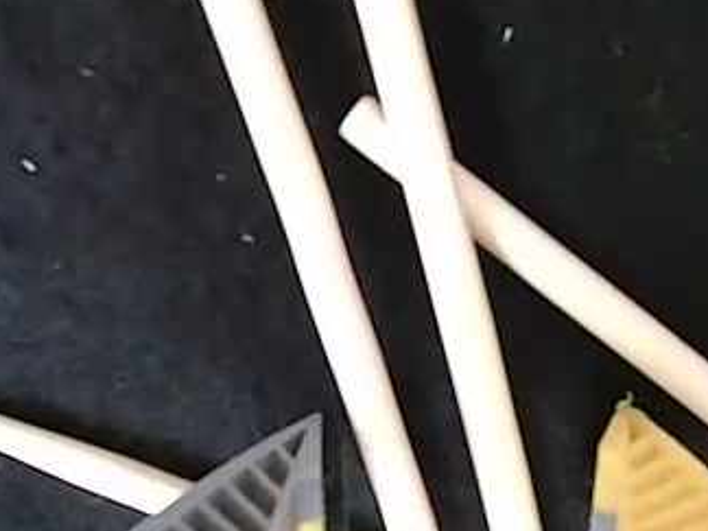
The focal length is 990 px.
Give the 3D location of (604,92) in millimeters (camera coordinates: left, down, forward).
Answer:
(-28, -19, 109)

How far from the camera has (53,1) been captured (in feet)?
0.38

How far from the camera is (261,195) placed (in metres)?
0.12

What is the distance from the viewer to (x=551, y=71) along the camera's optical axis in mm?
109

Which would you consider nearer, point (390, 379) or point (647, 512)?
point (647, 512)

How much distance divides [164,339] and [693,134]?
0.07m

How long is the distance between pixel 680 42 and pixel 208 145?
2.12 inches

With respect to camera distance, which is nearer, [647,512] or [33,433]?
[647,512]

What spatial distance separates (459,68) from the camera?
11.1 centimetres

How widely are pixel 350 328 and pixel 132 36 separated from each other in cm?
4.2

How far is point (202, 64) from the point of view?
4.49 inches

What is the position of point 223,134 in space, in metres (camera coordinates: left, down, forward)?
(0.015, -0.015, 0.116)

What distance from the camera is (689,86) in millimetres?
108

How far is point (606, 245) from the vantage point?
114 millimetres

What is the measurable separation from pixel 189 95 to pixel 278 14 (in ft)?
0.05

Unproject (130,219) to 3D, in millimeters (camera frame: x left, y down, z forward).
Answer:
(27, -5, 121)

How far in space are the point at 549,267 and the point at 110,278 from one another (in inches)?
2.10

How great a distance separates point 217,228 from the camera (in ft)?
0.39

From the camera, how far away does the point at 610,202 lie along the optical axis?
0.369 ft

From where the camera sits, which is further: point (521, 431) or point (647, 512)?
point (521, 431)

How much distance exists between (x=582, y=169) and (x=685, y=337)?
2.4cm
